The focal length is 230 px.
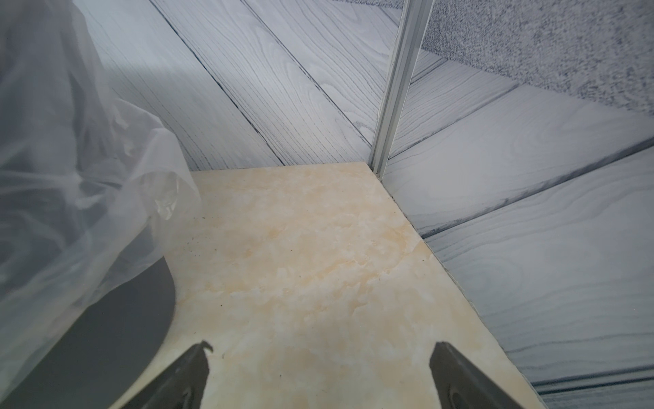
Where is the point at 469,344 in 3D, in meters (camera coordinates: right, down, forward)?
(0.161, 0.129, 0.250)

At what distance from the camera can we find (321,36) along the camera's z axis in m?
0.371

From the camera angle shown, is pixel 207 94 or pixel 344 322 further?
pixel 207 94

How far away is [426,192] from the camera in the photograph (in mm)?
404

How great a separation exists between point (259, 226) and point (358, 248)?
14.9 cm

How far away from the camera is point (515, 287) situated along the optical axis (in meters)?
0.270

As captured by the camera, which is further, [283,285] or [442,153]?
[442,153]

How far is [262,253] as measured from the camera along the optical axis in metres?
0.307

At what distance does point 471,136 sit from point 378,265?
0.767 feet

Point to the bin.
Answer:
(106,335)

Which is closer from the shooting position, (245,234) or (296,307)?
(296,307)

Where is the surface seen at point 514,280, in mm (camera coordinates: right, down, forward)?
(228, 69, 272)

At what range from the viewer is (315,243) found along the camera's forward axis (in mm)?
329

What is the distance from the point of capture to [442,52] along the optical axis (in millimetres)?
365

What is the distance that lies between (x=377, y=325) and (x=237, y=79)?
39.8 cm

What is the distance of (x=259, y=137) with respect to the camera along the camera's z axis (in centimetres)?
44.0

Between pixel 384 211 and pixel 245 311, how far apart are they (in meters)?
0.264

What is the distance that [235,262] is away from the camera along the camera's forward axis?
0.292 metres
